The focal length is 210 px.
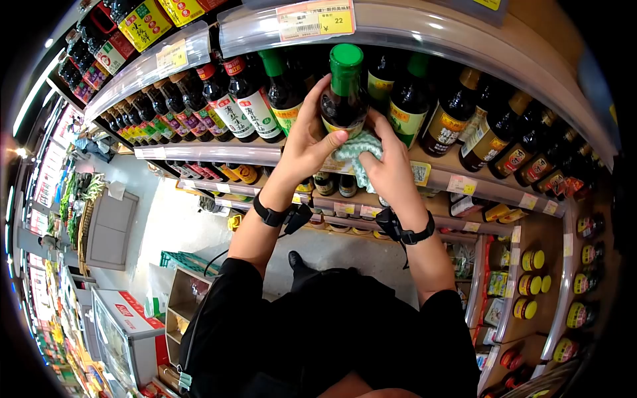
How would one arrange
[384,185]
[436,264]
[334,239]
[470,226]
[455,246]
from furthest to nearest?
[334,239]
[455,246]
[470,226]
[436,264]
[384,185]

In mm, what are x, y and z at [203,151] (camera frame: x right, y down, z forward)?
(-326, -145, 510)

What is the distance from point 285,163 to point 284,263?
1428 mm

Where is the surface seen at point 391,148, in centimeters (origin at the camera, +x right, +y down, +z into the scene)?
(10.6, -7.8, 27.2)

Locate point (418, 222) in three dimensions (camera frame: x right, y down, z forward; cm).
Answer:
(15.8, 3.2, 28.9)

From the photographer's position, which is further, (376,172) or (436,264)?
(436,264)

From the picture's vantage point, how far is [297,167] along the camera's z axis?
0.292 m

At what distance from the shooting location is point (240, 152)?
1.602 ft

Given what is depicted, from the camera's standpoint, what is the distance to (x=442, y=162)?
366 millimetres

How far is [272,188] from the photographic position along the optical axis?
1.086ft

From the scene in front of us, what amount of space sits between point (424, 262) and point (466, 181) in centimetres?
20.0

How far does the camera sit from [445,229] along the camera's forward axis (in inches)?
35.13

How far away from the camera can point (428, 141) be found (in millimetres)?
348

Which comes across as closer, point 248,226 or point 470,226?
point 248,226

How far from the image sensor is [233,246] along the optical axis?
39.4 cm

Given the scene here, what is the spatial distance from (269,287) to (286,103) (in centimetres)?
153.8

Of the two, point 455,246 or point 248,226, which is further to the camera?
point 455,246

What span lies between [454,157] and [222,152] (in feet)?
1.883

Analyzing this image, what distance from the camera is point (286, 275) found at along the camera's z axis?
1554 millimetres

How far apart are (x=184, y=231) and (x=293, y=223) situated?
195.8cm

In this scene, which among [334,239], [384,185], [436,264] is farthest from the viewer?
[334,239]

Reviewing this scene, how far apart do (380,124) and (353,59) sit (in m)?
0.148

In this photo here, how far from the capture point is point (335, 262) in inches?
63.27
